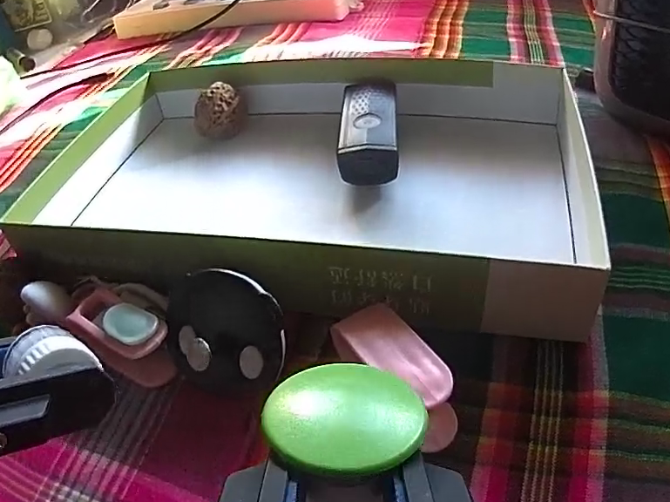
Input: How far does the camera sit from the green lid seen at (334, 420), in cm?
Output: Around 10.2 cm
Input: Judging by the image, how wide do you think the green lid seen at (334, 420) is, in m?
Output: Around 0.032 m
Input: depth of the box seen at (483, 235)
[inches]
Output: Around 8.2 in
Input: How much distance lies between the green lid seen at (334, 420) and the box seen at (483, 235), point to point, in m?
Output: Around 0.130 m
